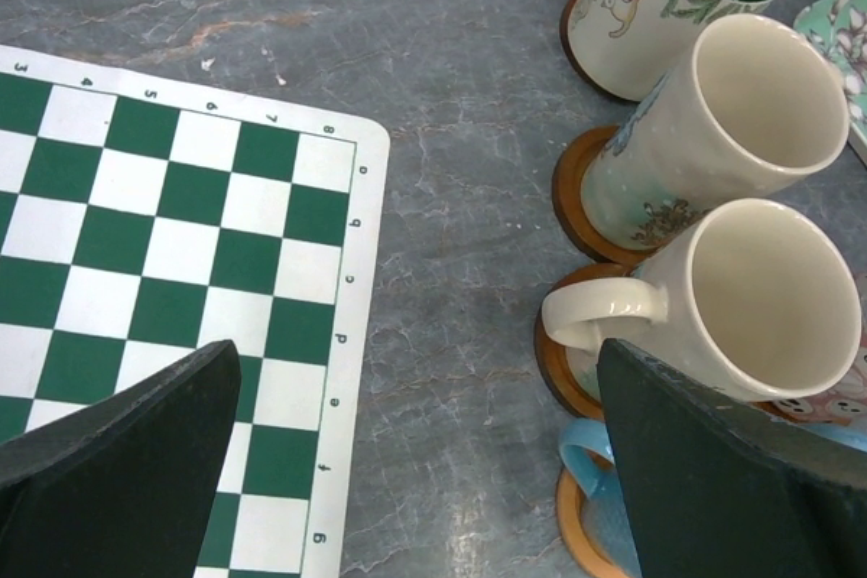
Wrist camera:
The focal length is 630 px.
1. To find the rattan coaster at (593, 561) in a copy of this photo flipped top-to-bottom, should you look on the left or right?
right
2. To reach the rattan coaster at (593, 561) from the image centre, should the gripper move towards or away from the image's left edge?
away from
